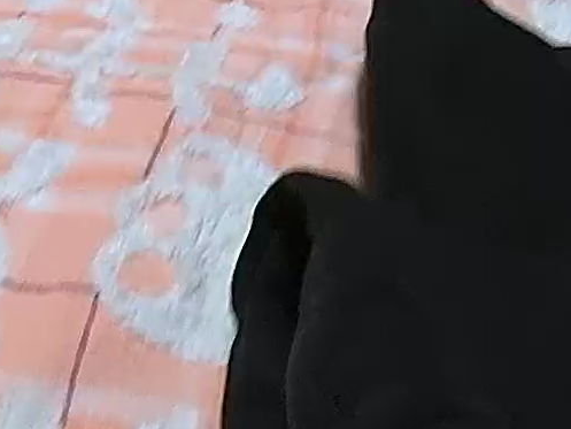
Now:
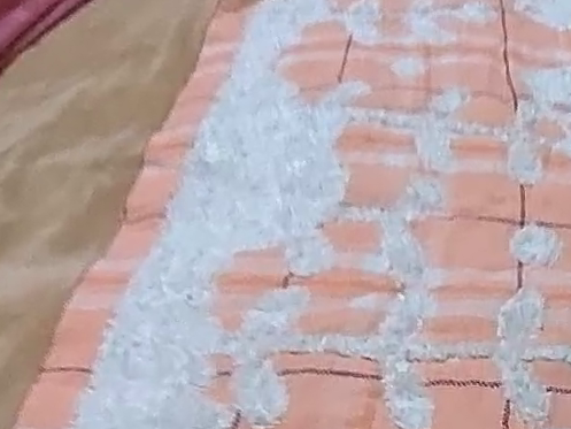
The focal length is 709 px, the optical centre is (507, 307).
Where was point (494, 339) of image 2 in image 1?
[176, 67]
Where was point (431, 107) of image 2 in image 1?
out of view
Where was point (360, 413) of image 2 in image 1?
[47, 108]
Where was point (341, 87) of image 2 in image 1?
out of view
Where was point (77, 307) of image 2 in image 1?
out of view
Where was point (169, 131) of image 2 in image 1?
out of view
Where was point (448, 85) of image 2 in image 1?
out of view
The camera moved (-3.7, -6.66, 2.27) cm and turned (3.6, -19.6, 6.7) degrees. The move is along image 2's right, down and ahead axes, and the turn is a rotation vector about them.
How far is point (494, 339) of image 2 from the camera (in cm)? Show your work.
Same point in image 1: (176, 67)
Lens distortion: too large to triangulate
Estimated depth ≈ 22.0 cm
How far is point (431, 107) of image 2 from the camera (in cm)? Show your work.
Same point in image 1: out of view, so can't triangulate
Estimated depth ≈ 29.3 cm
